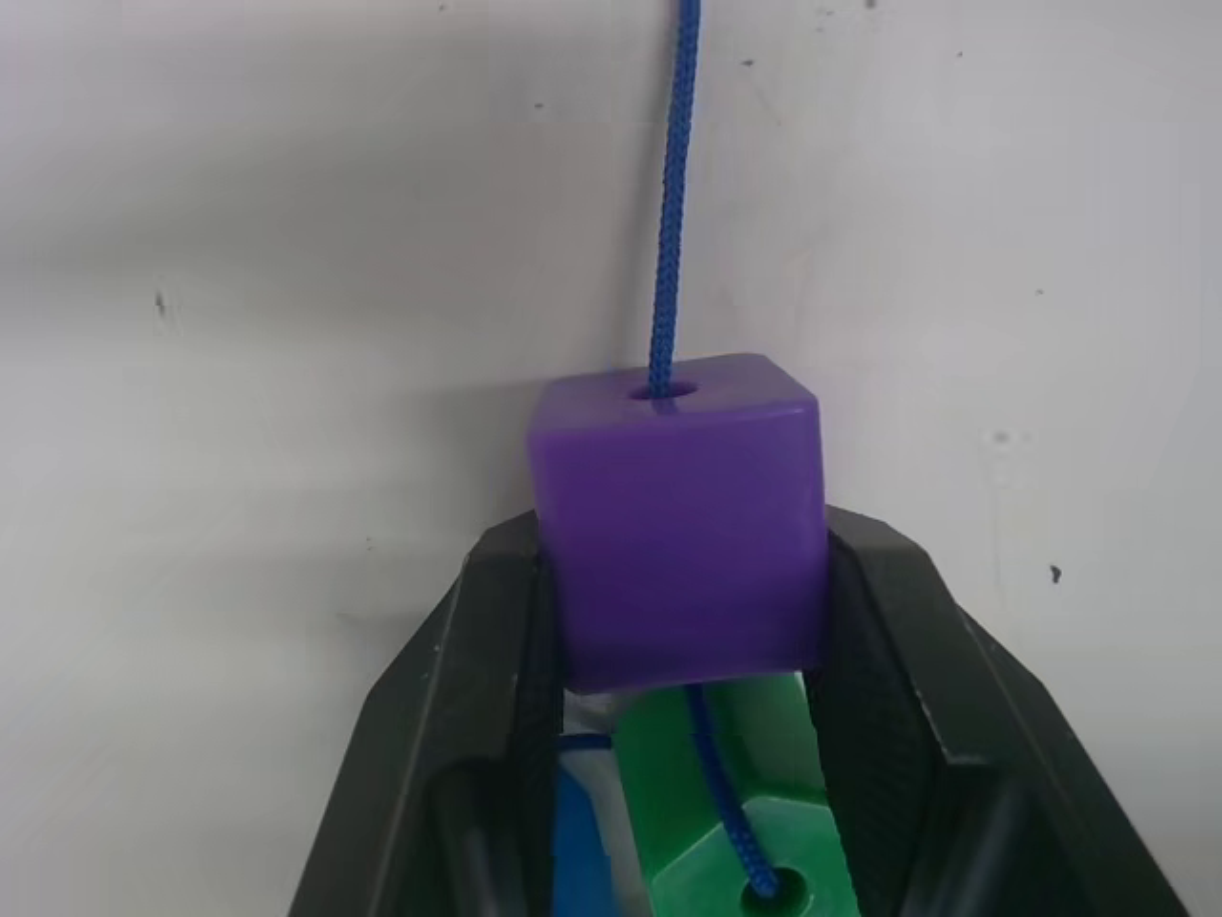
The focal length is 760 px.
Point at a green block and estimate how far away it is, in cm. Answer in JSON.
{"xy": [760, 721], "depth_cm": 9.4}
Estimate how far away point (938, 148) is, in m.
0.09
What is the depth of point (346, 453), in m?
0.10
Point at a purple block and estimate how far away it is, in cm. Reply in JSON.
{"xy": [680, 505], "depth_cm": 7.4}
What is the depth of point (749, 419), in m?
0.07
